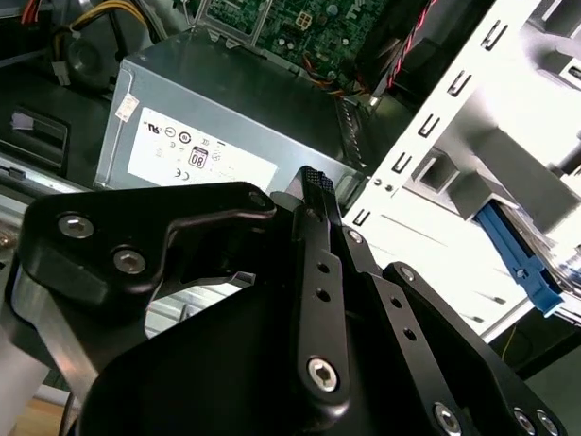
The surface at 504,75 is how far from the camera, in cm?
32 cm
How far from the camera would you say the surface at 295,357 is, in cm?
6 cm
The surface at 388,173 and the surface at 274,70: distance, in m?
0.15 m
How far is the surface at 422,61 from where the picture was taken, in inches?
7 in
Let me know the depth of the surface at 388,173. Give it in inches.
8 in
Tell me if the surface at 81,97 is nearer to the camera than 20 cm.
no
